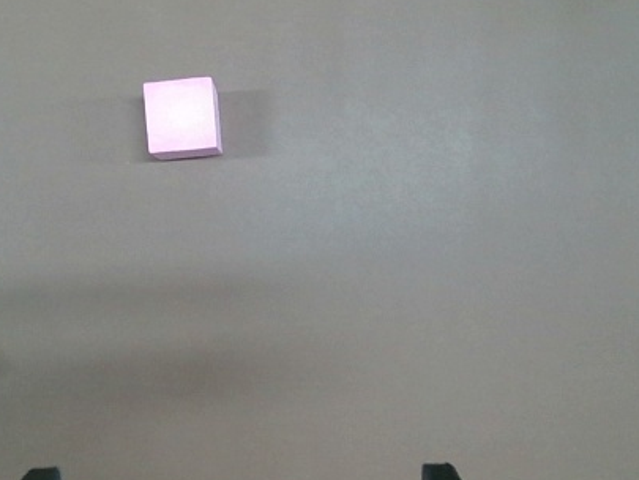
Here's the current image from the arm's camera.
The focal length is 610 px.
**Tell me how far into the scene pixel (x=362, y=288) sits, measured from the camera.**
Estimated at 60.3 cm.

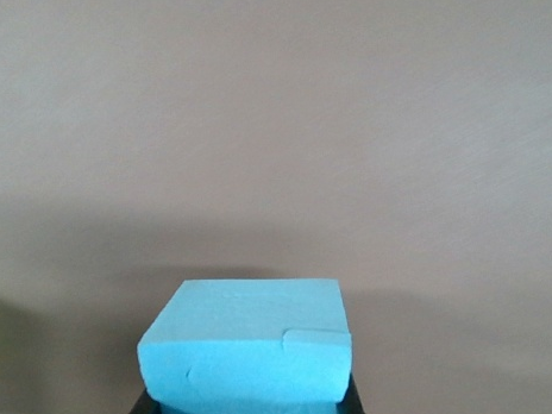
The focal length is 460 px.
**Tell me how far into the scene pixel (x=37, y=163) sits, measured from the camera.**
Estimated at 26.4 cm.

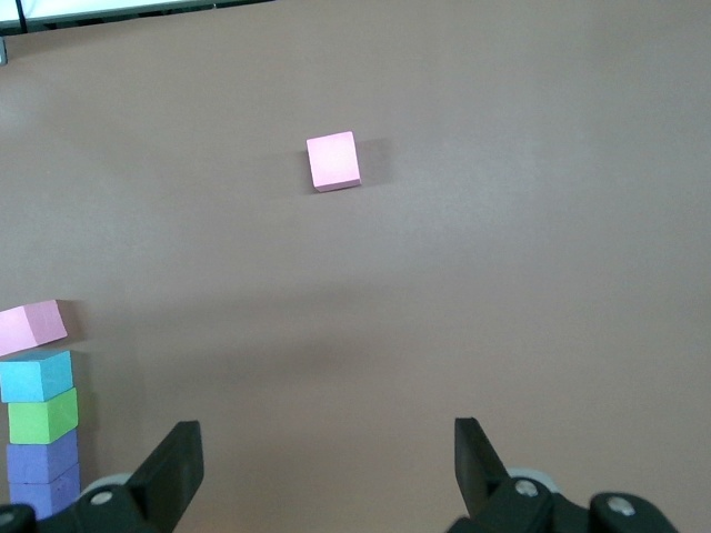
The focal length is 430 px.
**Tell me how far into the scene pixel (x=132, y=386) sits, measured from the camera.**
Estimated at 65.4 cm.

